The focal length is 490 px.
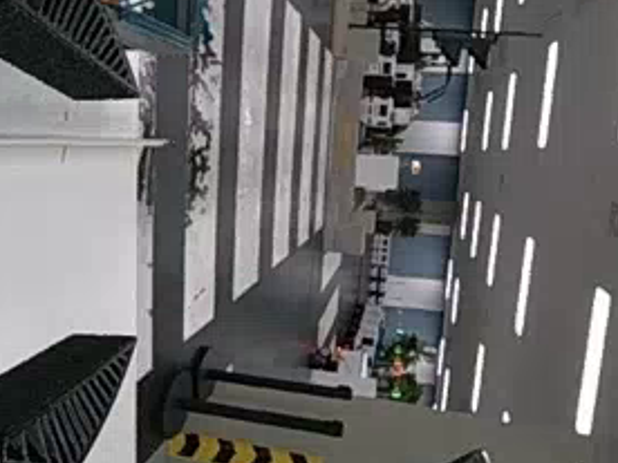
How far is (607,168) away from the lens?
3929 millimetres

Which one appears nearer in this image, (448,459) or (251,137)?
(448,459)

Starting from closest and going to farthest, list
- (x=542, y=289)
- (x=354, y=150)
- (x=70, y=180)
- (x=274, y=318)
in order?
(x=70, y=180) → (x=274, y=318) → (x=542, y=289) → (x=354, y=150)

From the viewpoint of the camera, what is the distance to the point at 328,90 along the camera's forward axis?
5.98 metres

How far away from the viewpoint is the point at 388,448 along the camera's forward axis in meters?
2.61

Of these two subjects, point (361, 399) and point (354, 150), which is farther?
point (354, 150)

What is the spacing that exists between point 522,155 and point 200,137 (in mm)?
5725

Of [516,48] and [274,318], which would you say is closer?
[274,318]

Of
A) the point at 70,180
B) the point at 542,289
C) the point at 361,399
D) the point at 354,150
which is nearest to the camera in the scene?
the point at 70,180

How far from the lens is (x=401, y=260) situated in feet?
48.05

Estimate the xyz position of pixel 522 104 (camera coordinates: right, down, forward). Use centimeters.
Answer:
(314.6, -188.4, 707.5)

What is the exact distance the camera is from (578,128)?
4.69 metres

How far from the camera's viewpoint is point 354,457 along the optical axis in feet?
8.26

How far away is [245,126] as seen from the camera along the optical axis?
3.19 meters

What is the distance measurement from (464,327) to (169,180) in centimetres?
937.2

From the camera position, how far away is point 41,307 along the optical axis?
19.13 inches

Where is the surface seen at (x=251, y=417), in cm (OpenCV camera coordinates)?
(-28.0, 91.2, 240.4)

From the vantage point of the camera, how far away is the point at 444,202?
14.14 m

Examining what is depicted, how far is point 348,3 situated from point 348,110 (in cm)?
157.0

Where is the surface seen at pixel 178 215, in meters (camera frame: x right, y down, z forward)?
(-0.645, -0.079, 2.393)

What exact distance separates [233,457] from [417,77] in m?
9.03

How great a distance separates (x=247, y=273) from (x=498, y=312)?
5.29 m

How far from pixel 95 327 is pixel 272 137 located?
11.012ft
